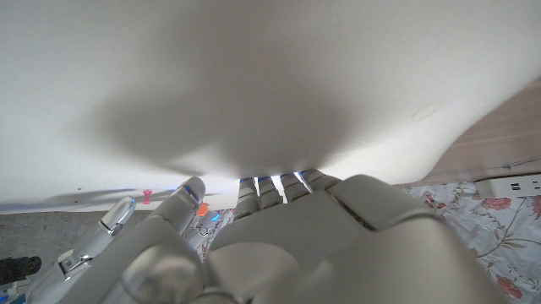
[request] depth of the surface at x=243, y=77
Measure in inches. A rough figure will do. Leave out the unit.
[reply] 2
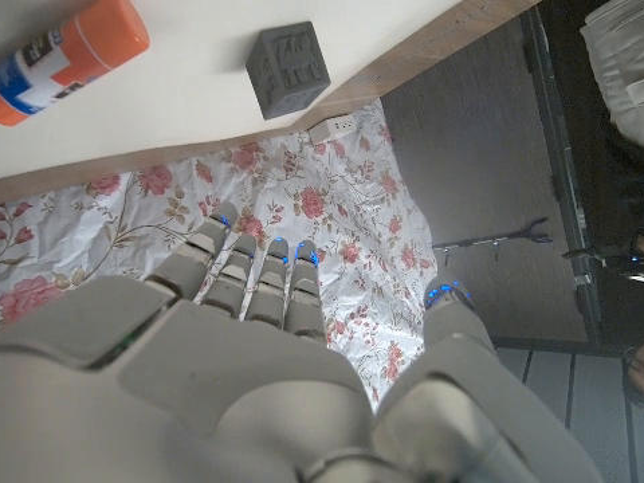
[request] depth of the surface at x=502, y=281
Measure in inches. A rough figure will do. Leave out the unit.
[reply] 84
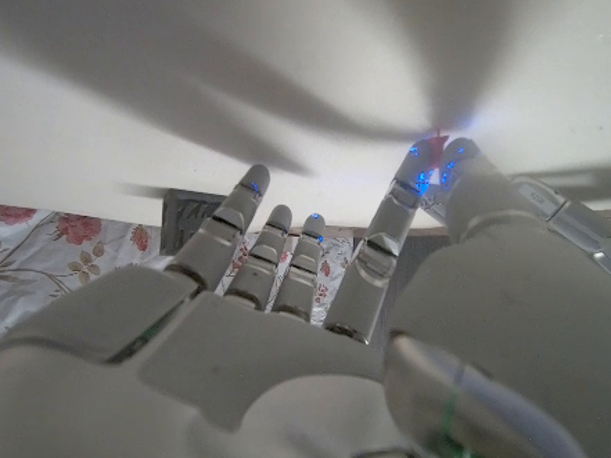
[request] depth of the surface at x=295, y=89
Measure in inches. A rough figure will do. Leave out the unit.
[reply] 4
